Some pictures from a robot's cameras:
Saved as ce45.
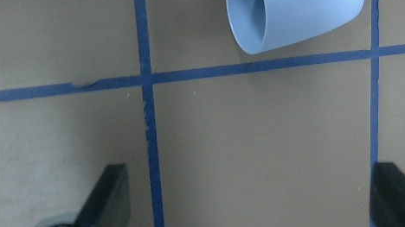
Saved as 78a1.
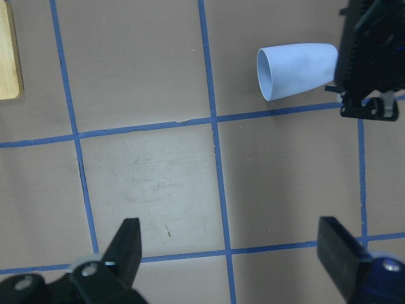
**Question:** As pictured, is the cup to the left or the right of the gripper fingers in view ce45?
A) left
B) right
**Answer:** B

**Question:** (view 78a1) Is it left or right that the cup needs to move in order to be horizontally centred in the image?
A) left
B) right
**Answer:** A

